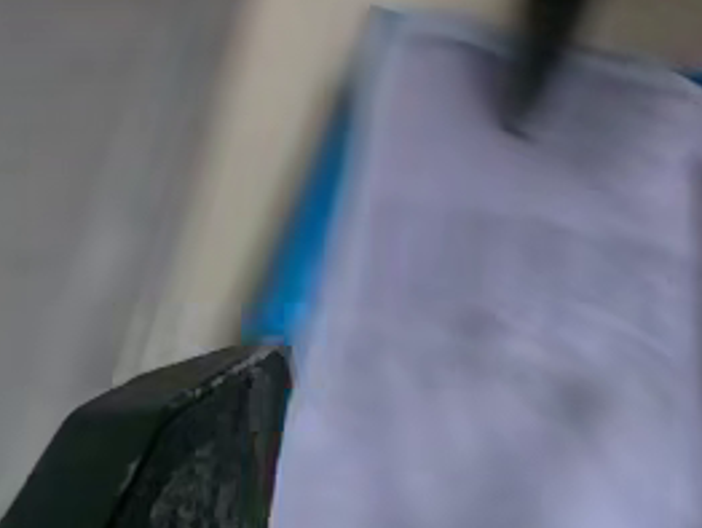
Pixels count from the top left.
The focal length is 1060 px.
The camera's distance to the spot at column 475, row 62 comes out to 26 centimeters.
Along the camera's viewing axis, the spot at column 695, row 261 is 21 centimeters out.
The vector from the spot at column 695, row 261 to the spot at column 156, row 454 has a length of 16 centimeters.
Comparing the spot at column 432, row 462 and the spot at column 529, row 202, the more distant object is the spot at column 529, row 202.
The range from the camera to the spot at column 151, row 65 is 30 centimeters.
Relative to the camera, the spot at column 175, row 105 sits at a depth of 28 centimeters.
